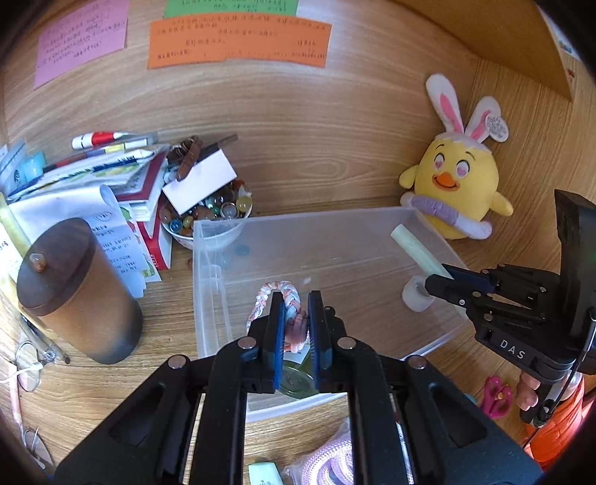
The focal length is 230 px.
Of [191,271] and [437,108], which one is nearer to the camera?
[191,271]

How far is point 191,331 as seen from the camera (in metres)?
0.19

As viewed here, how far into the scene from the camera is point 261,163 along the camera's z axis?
0.969 feet

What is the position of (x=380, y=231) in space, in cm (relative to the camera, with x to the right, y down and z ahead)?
(10.6, -1.1, 27.7)

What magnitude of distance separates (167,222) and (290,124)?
19.2cm

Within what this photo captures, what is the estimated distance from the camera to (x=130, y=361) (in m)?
0.15

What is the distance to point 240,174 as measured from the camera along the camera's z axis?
11.54 inches

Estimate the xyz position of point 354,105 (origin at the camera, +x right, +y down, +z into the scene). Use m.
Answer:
(0.079, -0.190, 0.273)

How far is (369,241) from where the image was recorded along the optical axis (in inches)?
11.22

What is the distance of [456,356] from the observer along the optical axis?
19.5 cm

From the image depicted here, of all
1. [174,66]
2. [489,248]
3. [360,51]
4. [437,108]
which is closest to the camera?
[174,66]

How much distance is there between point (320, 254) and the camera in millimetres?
275

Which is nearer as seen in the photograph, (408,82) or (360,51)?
(360,51)

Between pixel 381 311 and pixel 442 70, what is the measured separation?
399 millimetres

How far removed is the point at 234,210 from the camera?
0.789ft

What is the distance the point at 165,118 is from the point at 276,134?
0.14m

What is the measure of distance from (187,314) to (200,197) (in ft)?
0.39

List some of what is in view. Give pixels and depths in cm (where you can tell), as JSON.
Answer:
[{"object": "small white roll", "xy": [415, 297], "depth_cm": 22.9}, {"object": "clear plastic bin", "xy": [372, 218]}, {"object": "lidded brown mug", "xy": [74, 287]}, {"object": "braided pink-and-white bracelet", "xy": [290, 299]}]
